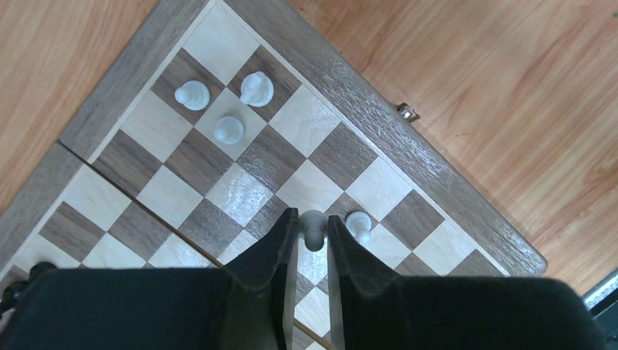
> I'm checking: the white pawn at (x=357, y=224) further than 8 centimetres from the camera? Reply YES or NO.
YES.
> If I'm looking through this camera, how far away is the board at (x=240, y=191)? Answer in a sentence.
It's roughly 19.1 centimetres from the lens.
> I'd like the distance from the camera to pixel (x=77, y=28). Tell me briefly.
Close to 18.9 centimetres.
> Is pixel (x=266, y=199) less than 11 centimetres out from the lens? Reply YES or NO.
NO.
